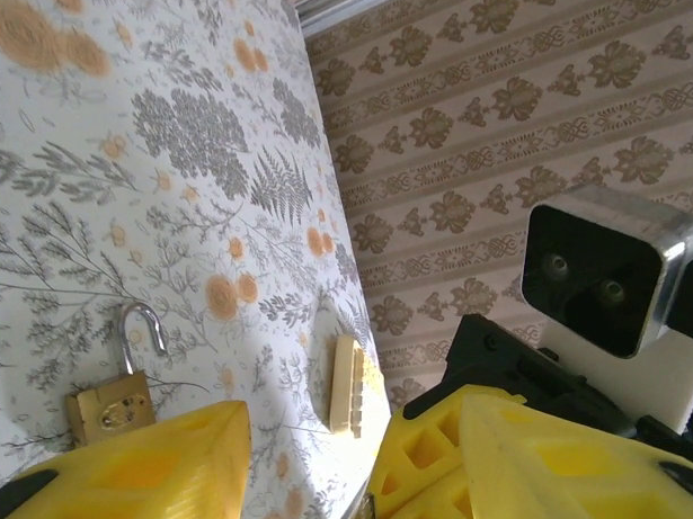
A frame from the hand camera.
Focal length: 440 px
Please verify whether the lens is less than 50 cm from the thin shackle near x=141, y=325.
Yes
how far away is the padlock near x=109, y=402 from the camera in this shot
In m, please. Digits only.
0.238
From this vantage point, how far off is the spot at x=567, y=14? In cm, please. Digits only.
63.2
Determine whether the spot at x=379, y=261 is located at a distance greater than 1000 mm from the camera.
No
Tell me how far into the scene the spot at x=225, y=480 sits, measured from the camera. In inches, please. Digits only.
3.1
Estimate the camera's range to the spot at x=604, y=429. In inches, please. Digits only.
5.2
